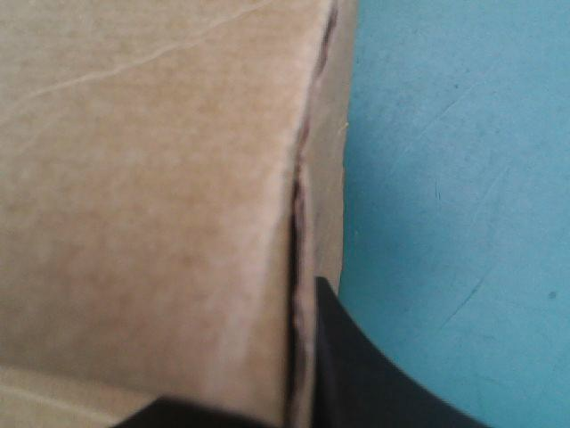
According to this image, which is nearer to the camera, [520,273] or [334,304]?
[334,304]

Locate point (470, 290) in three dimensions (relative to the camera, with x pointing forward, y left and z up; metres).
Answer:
(0.233, -0.098, -0.051)

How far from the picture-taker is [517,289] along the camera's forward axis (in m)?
0.23

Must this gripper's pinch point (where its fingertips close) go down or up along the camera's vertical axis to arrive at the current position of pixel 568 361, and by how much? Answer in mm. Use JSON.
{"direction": "down", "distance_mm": 53}

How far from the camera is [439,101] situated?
0.23 meters

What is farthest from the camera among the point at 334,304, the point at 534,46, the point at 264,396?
the point at 534,46

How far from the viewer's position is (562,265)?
225 millimetres

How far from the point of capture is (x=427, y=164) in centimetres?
23.5

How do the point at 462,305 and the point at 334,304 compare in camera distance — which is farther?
the point at 462,305

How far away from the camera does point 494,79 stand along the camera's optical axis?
227 millimetres

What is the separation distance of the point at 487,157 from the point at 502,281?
0.07 metres

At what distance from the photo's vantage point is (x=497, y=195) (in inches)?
9.03

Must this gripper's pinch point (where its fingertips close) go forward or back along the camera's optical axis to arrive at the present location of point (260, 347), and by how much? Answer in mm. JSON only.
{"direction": "back", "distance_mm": 39}

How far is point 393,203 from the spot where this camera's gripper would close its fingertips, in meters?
0.13

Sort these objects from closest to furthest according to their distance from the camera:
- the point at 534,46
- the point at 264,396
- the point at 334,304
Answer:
the point at 264,396, the point at 334,304, the point at 534,46

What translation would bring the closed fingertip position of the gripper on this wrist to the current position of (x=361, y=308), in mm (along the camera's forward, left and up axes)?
(122, -41, -31)

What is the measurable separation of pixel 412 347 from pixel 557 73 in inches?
6.25

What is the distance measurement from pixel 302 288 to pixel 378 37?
172mm

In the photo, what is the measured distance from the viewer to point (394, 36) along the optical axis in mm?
235

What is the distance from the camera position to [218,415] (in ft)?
0.20

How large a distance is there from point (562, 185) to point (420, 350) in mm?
112

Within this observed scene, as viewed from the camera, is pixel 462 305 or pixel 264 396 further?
pixel 462 305

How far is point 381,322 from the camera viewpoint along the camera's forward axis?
0.794 feet

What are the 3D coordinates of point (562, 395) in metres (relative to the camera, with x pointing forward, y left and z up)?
(0.226, -0.142, -0.103)

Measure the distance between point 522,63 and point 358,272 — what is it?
136 millimetres

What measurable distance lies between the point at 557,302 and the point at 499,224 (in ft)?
0.16

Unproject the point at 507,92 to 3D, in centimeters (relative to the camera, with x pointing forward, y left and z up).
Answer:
(22.7, -11.4, 5.2)
